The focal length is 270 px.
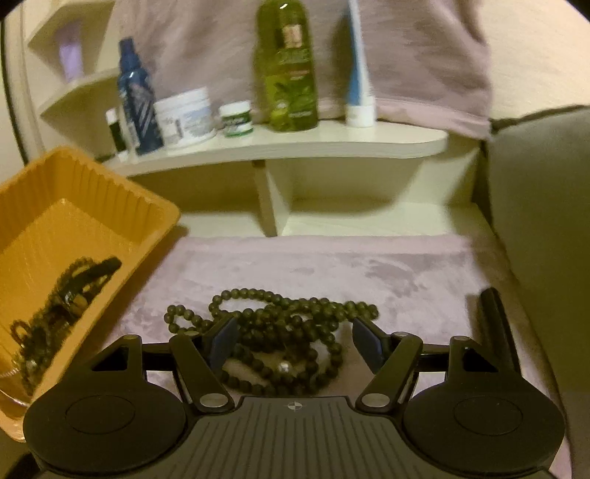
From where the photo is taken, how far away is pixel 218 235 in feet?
0.97

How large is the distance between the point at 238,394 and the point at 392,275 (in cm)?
14.4

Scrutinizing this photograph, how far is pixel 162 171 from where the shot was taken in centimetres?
33.9

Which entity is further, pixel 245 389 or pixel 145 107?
pixel 145 107

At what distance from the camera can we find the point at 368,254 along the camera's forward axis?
23.6cm

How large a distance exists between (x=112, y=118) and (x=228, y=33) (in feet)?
0.60

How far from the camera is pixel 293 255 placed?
0.25 meters

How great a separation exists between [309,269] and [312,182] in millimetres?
133

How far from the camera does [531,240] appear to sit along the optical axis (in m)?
0.15

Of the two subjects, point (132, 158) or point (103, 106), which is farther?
point (103, 106)

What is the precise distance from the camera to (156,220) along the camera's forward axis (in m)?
0.27

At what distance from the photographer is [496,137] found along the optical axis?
20.9cm

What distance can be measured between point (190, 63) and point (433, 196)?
0.32 m

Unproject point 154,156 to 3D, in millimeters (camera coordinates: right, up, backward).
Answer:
(-147, 104, -255)

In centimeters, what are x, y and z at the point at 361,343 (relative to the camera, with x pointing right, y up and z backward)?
(2.9, -3.8, -11.4)

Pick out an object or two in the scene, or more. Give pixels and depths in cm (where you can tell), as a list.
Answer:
- long dark green bead necklace (280, 332)
- grey cushion (546, 220)
- blue spray bottle (138, 99): 23.7 cm
- green olive bottle (291, 66): 19.6 cm
- black rod (498, 324): 13.9 cm
- mauve cloth (369, 269): 22.1 cm

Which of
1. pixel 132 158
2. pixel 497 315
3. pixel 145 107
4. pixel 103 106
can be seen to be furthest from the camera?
pixel 103 106

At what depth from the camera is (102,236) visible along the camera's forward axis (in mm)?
268
